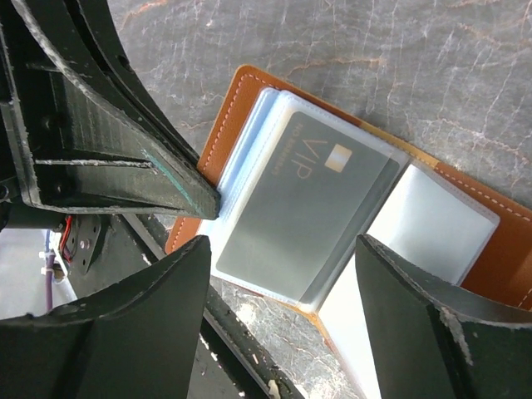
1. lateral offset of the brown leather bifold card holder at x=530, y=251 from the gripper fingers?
88 millimetres to the right
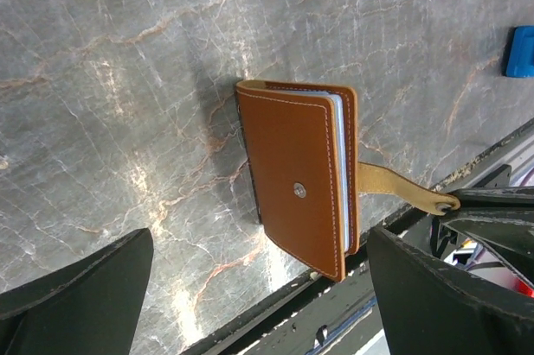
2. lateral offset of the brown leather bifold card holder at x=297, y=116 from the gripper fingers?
18 millimetres to the right
